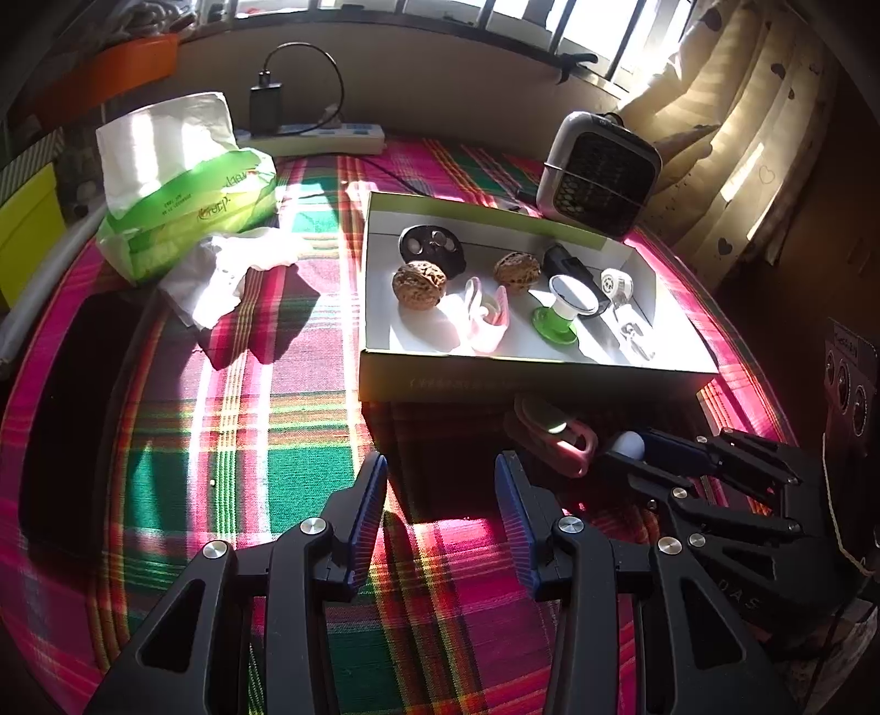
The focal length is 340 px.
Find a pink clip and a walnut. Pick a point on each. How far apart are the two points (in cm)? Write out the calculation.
Pink clip: at (487, 314), depth: about 18.1 cm
Walnut: at (419, 284), depth: about 17.6 cm
Offset across the image: about 4.0 cm
Depth offset = 18.1 - 17.6 = 0.5 cm
Straight-line distance = sqrt(offset across the image^2 + depth offset^2) = sqrt(4.0^2 + 0.5^2) = 4.0 cm
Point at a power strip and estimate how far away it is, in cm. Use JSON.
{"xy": [350, 137], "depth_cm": 32.0}
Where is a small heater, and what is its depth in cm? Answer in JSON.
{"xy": [600, 172], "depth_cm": 26.4}
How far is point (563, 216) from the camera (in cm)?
30.8
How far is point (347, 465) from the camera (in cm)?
13.4
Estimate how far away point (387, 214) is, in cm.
21.9
